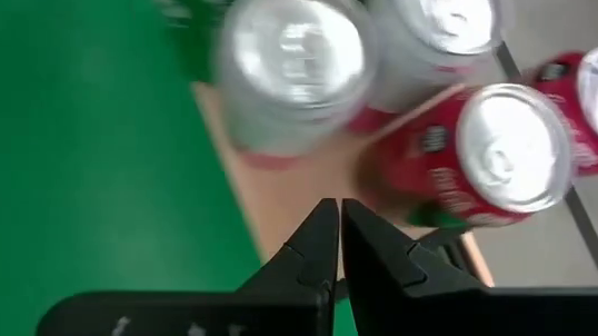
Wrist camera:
- depth of the spot at (330,102) (centimeters): 13.3
- estimated depth of the spot at (5,193) (centimeters): 34.6
- depth of the spot at (228,94) (centimeters): 14.8
